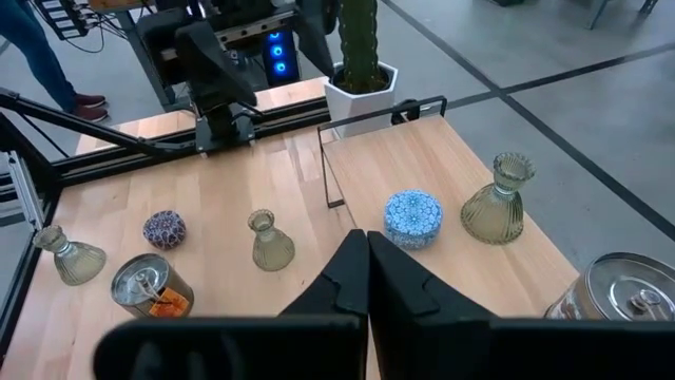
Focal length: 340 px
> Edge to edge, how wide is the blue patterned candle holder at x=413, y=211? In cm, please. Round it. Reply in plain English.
The blue patterned candle holder at x=413, y=211 is roughly 6 cm across.
